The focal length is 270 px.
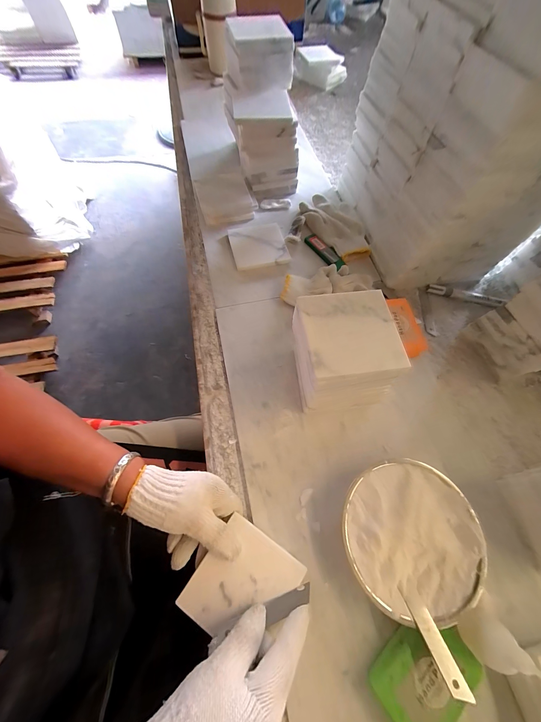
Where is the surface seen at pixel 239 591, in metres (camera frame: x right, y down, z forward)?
(-0.033, 0.242, 0.285)

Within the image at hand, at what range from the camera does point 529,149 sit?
0.965 feet

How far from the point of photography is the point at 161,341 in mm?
1367

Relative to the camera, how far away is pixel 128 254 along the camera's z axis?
163.6 centimetres

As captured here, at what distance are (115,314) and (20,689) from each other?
1486 mm

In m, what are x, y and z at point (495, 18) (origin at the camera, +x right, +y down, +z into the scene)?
(0.221, -0.337, 0.266)

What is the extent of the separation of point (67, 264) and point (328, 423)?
176.6 cm

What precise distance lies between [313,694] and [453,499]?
0.24 metres

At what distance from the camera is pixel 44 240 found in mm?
1386

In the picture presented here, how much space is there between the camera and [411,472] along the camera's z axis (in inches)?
12.39

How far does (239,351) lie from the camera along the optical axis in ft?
1.40

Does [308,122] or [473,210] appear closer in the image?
[473,210]

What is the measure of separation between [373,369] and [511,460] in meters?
0.28

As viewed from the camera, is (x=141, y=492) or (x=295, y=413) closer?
(x=141, y=492)

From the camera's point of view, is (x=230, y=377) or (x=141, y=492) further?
(x=230, y=377)

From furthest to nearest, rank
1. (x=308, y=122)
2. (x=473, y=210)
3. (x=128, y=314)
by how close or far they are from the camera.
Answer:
(x=128, y=314)
(x=308, y=122)
(x=473, y=210)

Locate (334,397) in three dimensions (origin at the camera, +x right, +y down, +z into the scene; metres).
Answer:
(0.080, 0.045, 0.336)

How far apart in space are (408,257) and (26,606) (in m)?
0.62

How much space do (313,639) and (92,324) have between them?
159.8cm

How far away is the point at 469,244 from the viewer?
1.404ft

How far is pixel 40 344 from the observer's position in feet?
3.93

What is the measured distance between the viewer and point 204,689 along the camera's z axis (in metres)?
0.20

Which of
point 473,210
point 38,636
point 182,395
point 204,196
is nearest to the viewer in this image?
point 38,636
